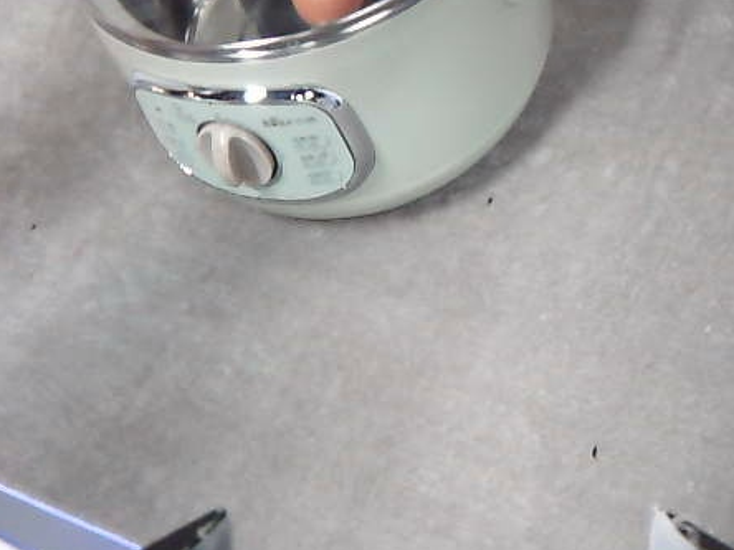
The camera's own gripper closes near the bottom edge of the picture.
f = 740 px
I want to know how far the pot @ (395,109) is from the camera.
35.6 centimetres
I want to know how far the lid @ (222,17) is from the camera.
43.6 centimetres
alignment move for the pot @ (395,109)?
2.8 centimetres to the left, 6.7 centimetres up
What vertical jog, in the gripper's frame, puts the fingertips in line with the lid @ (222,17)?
11.5 centimetres up
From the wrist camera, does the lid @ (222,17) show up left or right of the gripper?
left
